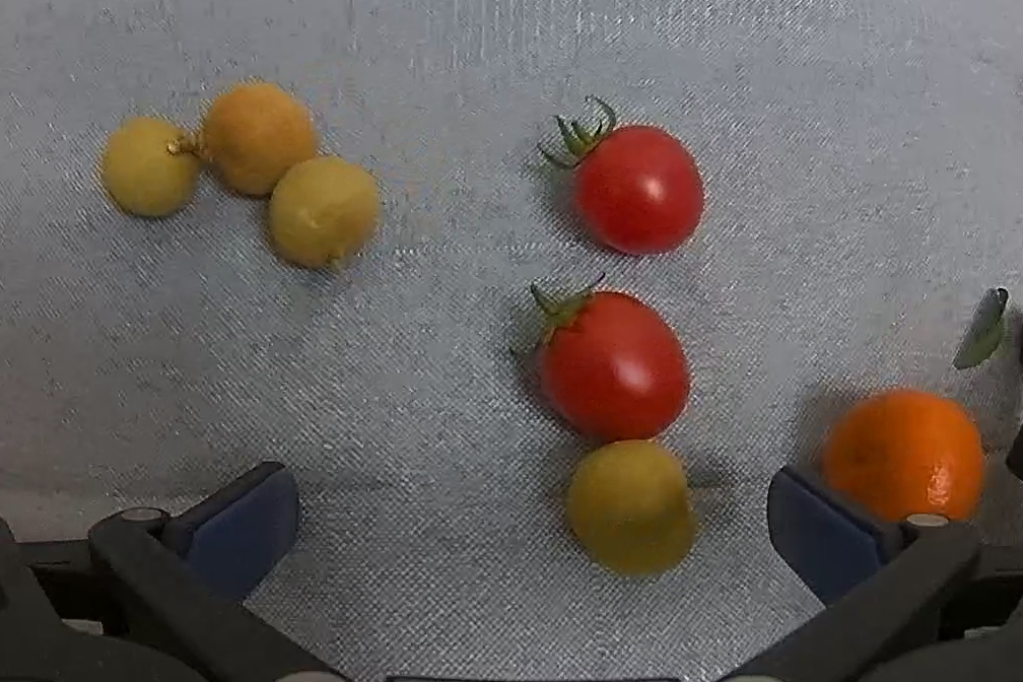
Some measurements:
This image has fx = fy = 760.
> Does the orange at (901, 453) come after or before the image centre in a right-to-left scan?
Before
> The orange at (901, 453) lands on which side, right or left, if the image is flipped side-to-side?
Left
